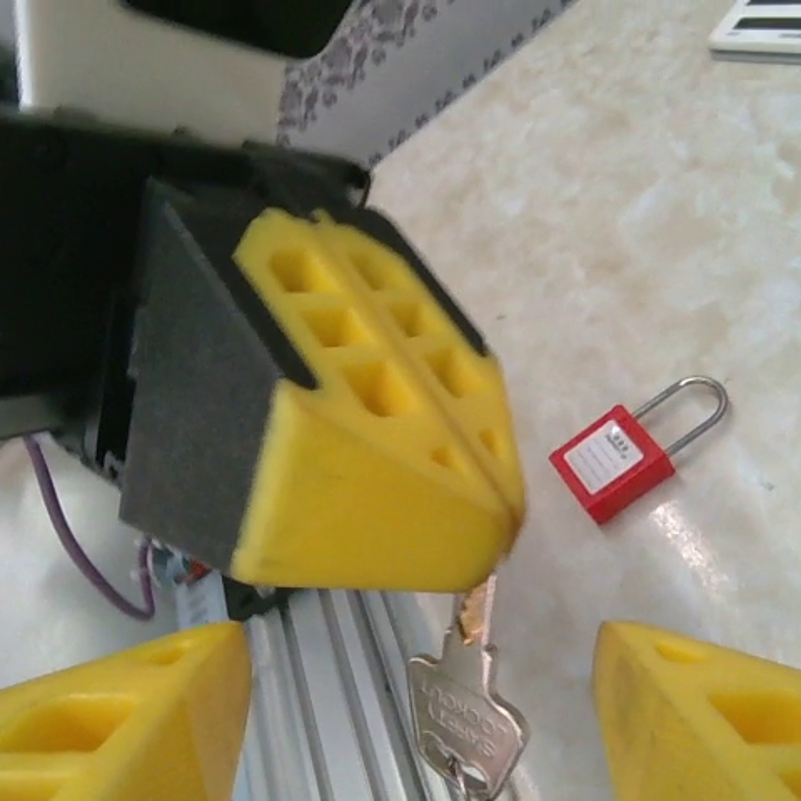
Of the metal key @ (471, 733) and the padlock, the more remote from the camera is the padlock.
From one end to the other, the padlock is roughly three inches.
